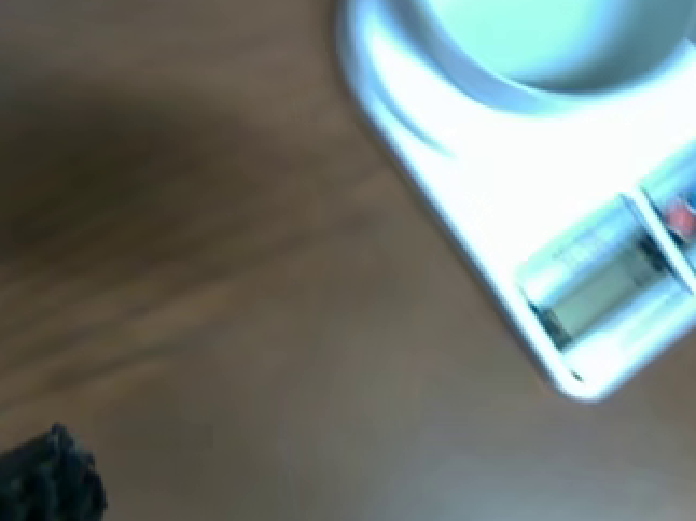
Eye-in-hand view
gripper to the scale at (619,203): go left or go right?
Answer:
right
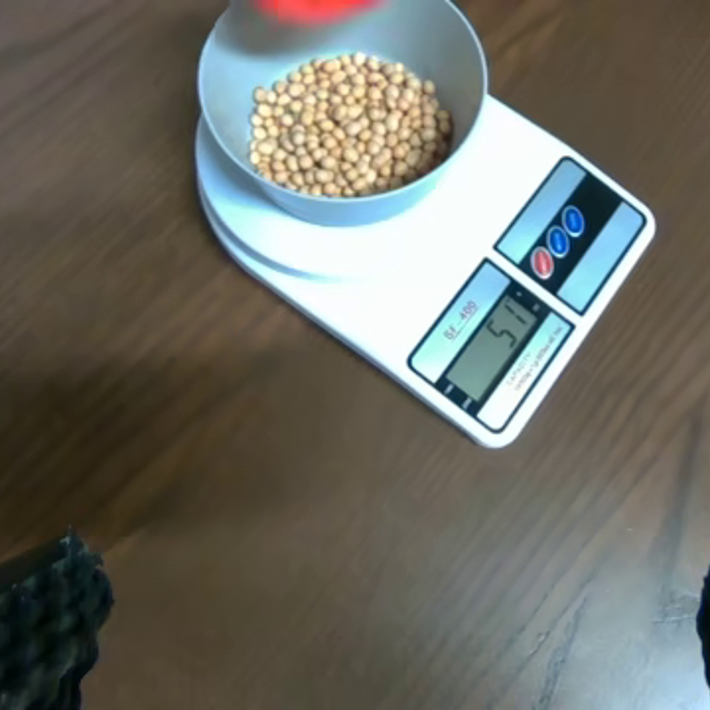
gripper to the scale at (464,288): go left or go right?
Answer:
right
